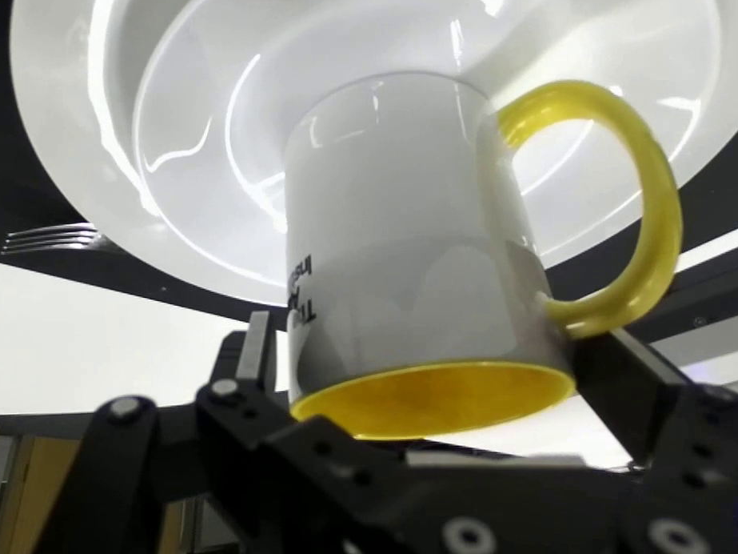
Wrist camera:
How wide do my fingers need to spread to hold the mug at (432,331)?
1: 106 mm 2: 62 mm 3: 181 mm
-> 1
Figure out whether the mug at (432,331) or the yellow handle at (564,100) is nearer the camera.
1: the yellow handle 2: the mug
-> 2
Give me the depth of the larger plate at (680,40).
1: 58 mm 2: 95 mm 3: 156 mm
-> 3
